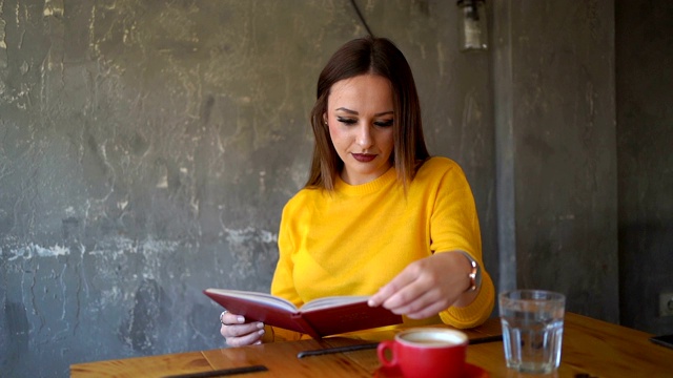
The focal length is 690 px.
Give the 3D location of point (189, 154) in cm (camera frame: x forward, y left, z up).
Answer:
(269, 57, 13)

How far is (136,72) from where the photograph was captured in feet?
8.55

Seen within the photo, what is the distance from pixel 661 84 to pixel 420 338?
290 cm

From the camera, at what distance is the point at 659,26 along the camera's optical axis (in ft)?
11.2

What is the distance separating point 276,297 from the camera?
1.34 meters

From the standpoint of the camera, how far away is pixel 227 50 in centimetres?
271

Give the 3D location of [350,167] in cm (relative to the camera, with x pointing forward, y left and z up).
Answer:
(185, -4, 6)

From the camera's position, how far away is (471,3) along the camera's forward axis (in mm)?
2902

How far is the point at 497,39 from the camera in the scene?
2.98 m

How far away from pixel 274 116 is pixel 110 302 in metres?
0.96

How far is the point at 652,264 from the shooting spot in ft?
11.3

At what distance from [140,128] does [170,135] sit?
0.12 metres

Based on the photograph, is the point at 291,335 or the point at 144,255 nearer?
the point at 291,335

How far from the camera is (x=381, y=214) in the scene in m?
1.77

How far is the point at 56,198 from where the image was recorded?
2525 mm

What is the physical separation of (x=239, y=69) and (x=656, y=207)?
2.17m

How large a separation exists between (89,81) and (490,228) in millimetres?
1752

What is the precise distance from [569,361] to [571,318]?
37 centimetres

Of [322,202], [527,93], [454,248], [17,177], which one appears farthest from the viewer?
[527,93]

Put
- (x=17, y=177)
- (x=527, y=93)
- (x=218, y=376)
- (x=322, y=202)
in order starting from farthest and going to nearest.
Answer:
(x=527, y=93) > (x=17, y=177) > (x=322, y=202) > (x=218, y=376)

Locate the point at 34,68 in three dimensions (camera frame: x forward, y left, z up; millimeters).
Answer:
(2492, 1088, 433)

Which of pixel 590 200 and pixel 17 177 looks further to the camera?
pixel 590 200

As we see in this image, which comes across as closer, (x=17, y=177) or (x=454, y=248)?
(x=454, y=248)
